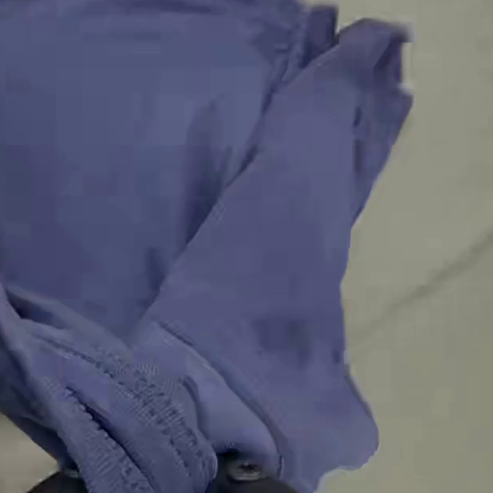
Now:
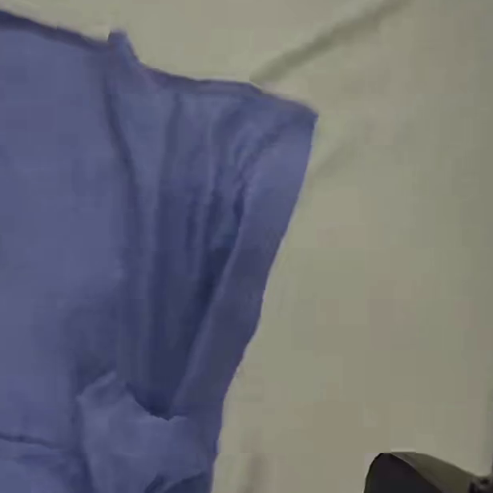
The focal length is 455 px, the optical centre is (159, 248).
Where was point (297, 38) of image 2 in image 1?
[449, 237]
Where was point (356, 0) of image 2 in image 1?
out of view
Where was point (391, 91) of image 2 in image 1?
out of view
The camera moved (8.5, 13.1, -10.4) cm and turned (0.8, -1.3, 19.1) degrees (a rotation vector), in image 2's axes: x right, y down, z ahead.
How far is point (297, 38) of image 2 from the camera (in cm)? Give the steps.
Match in image 1: (449, 237)
Lens distortion: too large to triangulate
Depth ≈ 41.9 cm
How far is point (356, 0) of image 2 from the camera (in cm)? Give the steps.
Match in image 1: out of view, so can't triangulate
Depth ≈ 47.7 cm
